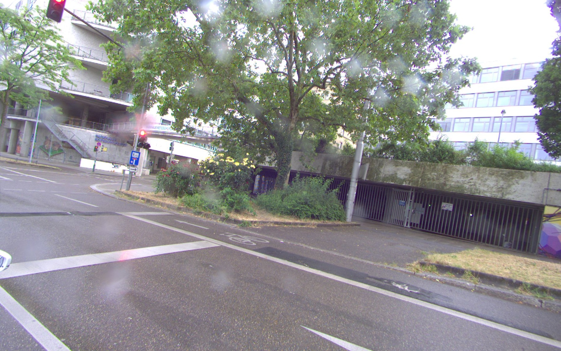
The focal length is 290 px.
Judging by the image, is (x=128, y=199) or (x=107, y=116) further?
(x=107, y=116)

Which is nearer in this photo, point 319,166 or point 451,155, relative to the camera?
point 451,155

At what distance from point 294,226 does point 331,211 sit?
10.4 ft

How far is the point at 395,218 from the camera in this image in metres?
19.3

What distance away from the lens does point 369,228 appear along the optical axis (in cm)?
1447

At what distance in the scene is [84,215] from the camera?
7.73m

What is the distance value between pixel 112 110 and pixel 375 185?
3958 cm

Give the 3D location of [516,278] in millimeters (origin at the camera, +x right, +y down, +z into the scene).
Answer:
(4990, 1942, 6125)

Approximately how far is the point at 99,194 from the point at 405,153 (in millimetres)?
17253

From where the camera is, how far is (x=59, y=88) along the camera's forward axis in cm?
3597

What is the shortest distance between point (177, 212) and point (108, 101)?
110 feet

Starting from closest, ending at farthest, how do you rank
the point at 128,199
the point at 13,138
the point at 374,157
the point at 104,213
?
the point at 104,213 < the point at 128,199 < the point at 374,157 < the point at 13,138

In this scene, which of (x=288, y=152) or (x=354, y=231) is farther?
(x=288, y=152)

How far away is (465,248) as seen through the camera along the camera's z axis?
11860 mm

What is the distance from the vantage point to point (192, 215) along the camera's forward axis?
10.6 m

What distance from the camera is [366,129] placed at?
37.7 feet

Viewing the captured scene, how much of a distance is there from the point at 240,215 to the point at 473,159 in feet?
45.9

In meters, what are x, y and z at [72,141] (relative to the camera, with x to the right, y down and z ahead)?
(-26.59, -5.13, 36.64)

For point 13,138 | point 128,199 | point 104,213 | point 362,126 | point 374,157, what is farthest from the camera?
point 13,138

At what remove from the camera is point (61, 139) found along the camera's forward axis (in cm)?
3598

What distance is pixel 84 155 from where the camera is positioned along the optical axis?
3537 centimetres

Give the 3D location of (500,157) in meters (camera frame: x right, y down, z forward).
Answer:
(11.76, -1.35, 15.48)

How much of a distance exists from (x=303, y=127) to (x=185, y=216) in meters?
12.2
